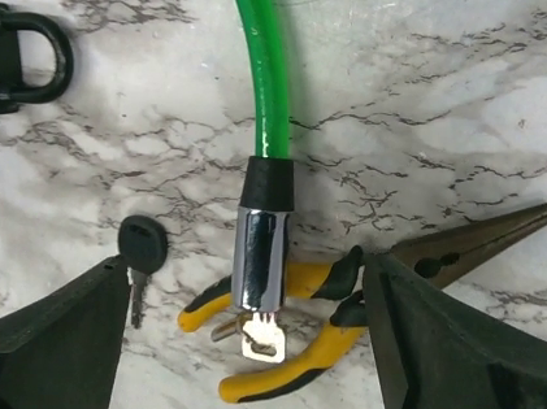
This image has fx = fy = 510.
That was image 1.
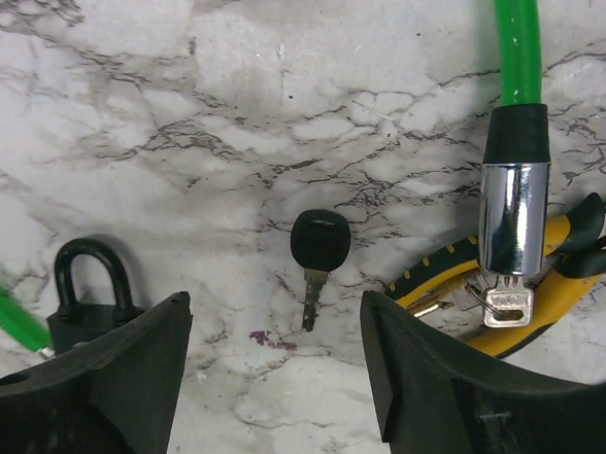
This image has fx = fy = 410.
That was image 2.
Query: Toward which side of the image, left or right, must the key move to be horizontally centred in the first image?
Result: Right
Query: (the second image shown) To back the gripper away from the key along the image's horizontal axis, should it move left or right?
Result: Left
